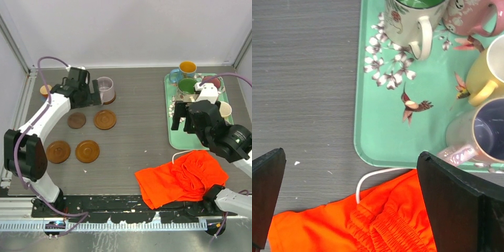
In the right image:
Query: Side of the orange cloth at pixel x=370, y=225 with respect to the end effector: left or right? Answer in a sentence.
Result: The orange cloth at pixel x=370, y=225 lies to the gripper's right.
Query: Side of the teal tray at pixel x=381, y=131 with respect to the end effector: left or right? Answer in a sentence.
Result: The teal tray at pixel x=381, y=131 lies to the gripper's right.
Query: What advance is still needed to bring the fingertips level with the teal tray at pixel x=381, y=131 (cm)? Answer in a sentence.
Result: The approach depth from the fingertips to the teal tray at pixel x=381, y=131 is about 18.1 cm.
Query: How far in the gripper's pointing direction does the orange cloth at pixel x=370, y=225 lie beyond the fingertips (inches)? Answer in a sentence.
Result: The forward offset of the orange cloth at pixel x=370, y=225 from the gripper's fingertips along the gripper's axis is 0.9 in.
